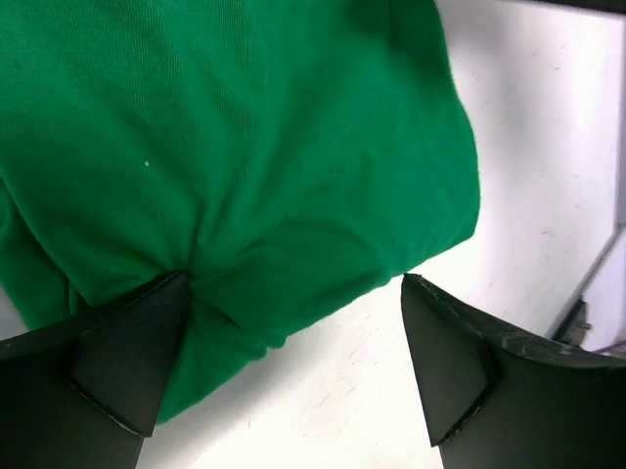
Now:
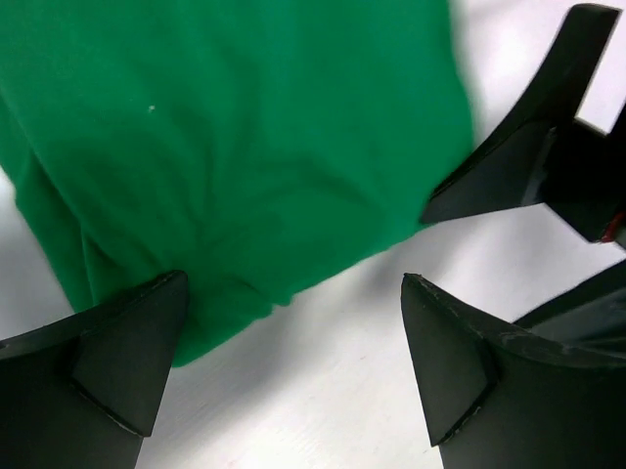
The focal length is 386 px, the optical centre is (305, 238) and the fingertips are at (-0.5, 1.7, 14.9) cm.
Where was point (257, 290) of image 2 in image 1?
[251, 330]
